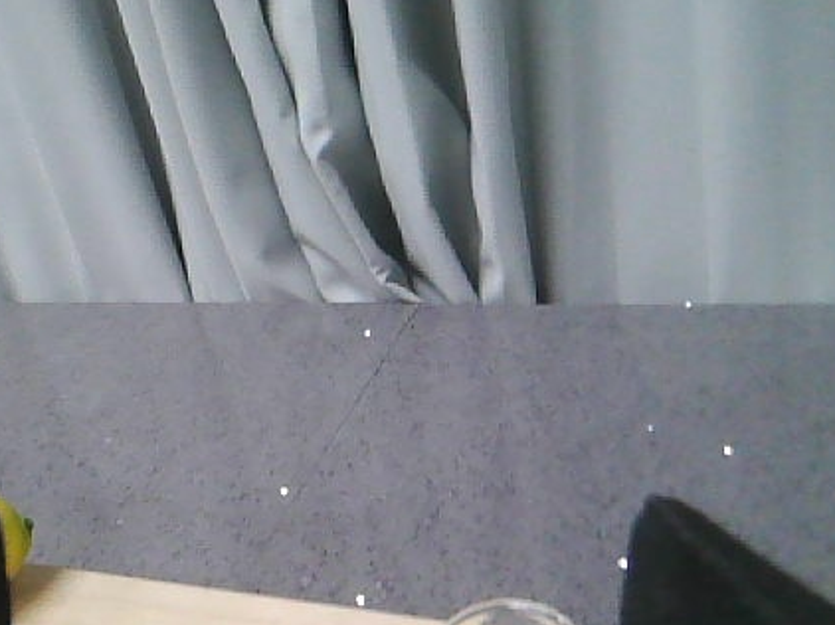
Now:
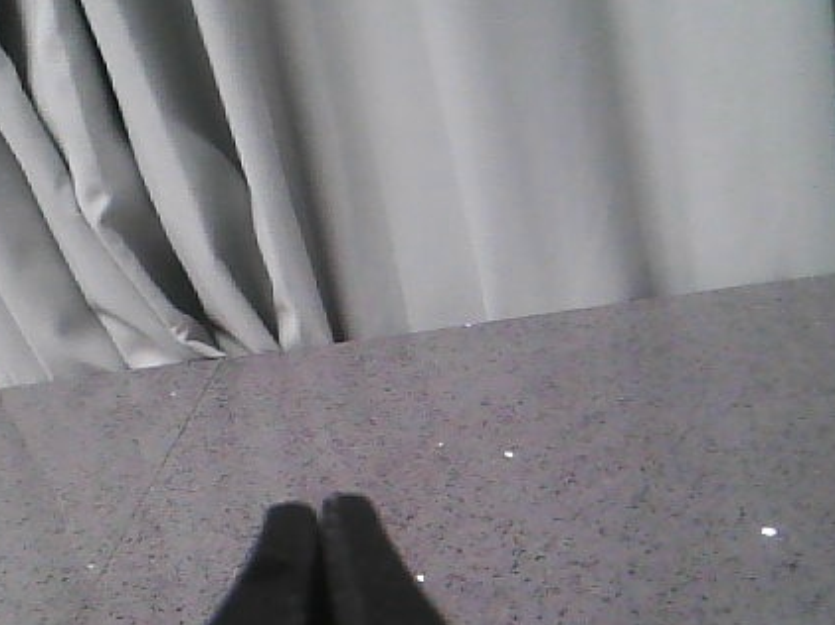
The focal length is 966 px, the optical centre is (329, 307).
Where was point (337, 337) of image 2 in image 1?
[541, 298]
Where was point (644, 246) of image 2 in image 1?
out of view
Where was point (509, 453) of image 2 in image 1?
[728, 449]
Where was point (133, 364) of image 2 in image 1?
[329, 298]
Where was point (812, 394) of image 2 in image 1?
out of view
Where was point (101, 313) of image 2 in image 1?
[304, 243]
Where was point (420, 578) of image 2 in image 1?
[622, 564]
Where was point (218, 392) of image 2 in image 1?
[414, 338]
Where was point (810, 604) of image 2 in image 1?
out of view
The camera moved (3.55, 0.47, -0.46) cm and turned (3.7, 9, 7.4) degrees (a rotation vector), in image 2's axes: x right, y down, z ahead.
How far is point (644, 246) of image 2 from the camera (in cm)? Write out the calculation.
In image 1: out of view, so can't triangulate
Estimated depth: about 64.8 cm
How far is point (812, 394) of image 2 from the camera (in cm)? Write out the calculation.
In image 1: out of view, so can't triangulate
Estimated depth: about 50.5 cm
